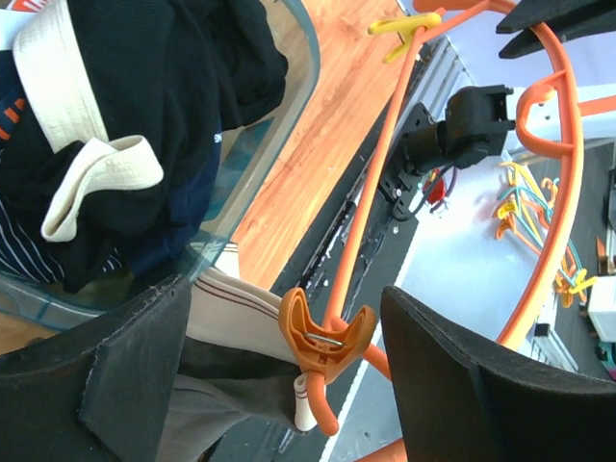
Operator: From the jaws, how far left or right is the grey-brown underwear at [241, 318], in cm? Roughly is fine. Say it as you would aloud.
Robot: Left: two centimetres
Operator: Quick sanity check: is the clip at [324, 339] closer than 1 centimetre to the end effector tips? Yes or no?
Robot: No
